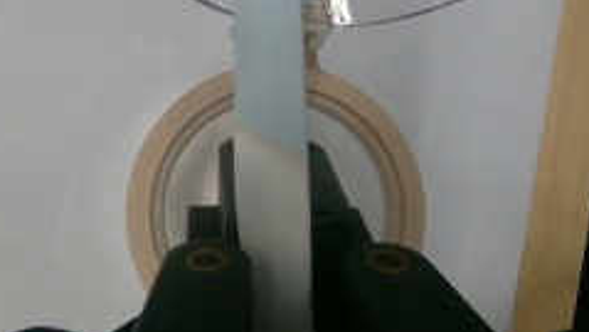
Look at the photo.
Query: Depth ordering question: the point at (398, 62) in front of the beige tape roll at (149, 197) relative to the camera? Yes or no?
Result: No
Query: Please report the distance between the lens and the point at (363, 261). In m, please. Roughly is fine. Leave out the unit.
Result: 0.08
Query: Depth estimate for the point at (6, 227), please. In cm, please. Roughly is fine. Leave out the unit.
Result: 21
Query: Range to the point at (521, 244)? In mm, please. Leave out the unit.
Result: 264
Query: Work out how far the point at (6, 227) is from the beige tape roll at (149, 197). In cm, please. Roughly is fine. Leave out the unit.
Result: 11
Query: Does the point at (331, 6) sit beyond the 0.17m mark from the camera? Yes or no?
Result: No
